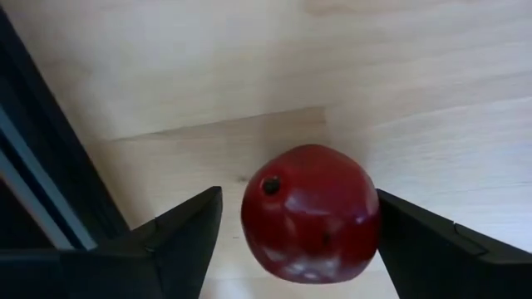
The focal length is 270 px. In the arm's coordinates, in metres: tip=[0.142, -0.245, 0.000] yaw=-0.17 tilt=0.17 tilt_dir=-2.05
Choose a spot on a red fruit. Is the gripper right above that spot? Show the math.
Red fruit: pixel (311, 215)
Where the gripper would land: (293, 199)
Offset right in the image: about 0.004 m
Offset up in the image: about 0.015 m, ignoring height (the point only appears below the landing spot because of the viewpoint)
Image right, in the arm's axes = (cos(yaw), sin(yaw)) = (cos(-0.17), sin(-0.17)) = (0.986, -0.169)
Image up, in the arm's axes = (-sin(yaw), cos(yaw)) = (0.169, 0.986)
Move = offset right * image right + offset up * image up = 0.004 * (0.986, -0.169) + 0.015 * (0.169, 0.986) = (0.006, 0.014) m
New position = tip + move = (0.142, -0.245) + (0.006, 0.014) = (0.148, -0.231) m
Distance to move = sqrt(0.006^2 + 0.014^2) = 0.015 m
Lined up (within 0.02 m)? 0.015 < 0.02, so yes
